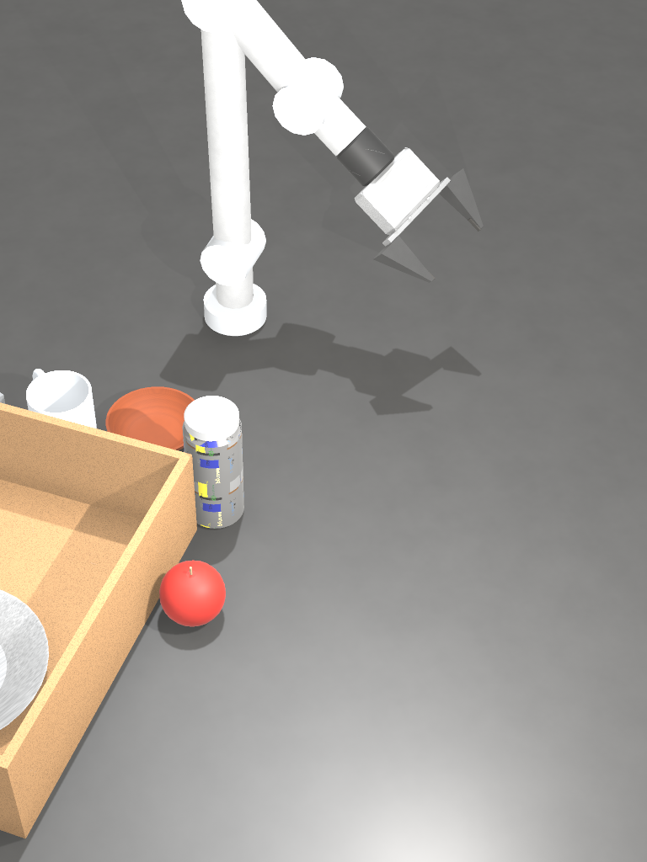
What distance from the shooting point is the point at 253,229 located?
5.532 ft

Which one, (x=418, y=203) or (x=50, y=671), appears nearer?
(x=50, y=671)

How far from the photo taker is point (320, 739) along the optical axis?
4.329ft

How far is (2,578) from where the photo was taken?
1449 mm

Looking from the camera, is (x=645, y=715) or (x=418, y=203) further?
(x=418, y=203)

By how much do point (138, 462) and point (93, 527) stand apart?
10.9 centimetres

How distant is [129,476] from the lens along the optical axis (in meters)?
1.469

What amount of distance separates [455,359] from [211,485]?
0.421 meters

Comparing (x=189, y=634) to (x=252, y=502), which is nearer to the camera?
(x=189, y=634)

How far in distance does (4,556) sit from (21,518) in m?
0.057

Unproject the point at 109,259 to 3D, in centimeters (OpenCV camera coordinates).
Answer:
(-29.4, -23.5, 185.3)

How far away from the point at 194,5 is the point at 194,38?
0.885m

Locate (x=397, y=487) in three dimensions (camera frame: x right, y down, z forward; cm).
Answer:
(8.5, 6.6, 156.1)

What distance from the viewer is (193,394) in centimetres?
166.5

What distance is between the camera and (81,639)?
4.106 feet

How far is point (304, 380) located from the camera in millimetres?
1687

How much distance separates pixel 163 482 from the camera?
1.456 m
